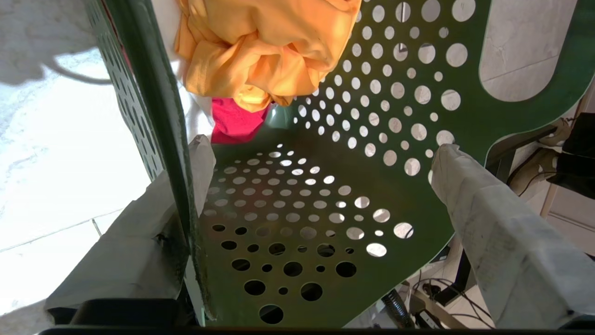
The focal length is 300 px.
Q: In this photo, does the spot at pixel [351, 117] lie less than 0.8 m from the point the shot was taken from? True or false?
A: True.
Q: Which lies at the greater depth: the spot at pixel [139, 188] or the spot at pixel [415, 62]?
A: spot at pixel [139, 188]
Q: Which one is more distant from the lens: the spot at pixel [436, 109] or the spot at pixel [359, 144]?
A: spot at pixel [359, 144]
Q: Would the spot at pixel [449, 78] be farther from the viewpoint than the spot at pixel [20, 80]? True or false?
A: False.
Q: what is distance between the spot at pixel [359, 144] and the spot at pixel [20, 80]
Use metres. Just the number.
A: 0.382
